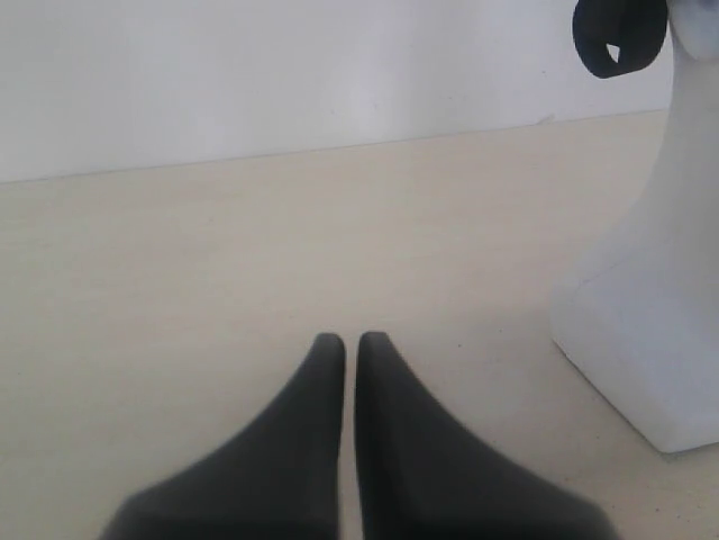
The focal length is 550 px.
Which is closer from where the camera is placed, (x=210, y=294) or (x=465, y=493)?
(x=465, y=493)

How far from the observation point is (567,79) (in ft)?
2.13

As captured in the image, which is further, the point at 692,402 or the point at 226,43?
the point at 226,43

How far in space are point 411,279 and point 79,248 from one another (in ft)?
0.92

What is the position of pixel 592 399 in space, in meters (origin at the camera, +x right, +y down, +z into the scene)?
(0.116, 0.077, 0.276)

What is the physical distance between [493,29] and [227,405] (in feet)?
1.63

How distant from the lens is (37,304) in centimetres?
39.6

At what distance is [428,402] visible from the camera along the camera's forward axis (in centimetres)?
8.6

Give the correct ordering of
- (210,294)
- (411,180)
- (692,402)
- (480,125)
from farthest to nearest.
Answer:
(480,125)
(411,180)
(210,294)
(692,402)

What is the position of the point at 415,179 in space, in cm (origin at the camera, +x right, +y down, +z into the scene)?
(5.5, -6.3, 53.1)

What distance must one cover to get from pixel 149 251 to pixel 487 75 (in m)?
0.41

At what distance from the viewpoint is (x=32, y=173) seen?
600 mm

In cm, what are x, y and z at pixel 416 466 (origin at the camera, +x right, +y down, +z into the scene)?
(0.7, 2.6, 6.6)

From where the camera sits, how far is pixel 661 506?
0.23 meters

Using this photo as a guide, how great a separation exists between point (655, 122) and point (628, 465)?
0.49 meters

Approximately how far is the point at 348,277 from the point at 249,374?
10.6 centimetres

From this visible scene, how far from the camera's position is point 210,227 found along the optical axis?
47.5 centimetres

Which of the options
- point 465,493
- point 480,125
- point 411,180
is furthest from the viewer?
point 480,125

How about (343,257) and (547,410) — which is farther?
(343,257)

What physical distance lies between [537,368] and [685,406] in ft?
0.25

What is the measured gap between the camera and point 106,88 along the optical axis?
0.57 metres

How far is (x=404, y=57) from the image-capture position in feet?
1.98

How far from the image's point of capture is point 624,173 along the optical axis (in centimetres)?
50.5
